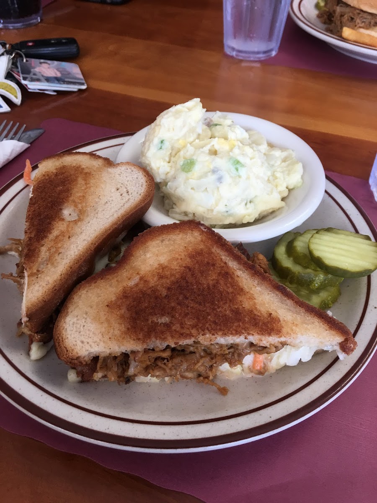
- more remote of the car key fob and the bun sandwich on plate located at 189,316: the car key fob
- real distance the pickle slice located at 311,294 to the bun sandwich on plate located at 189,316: 3.0 in
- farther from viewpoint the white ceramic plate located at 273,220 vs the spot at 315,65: the spot at 315,65
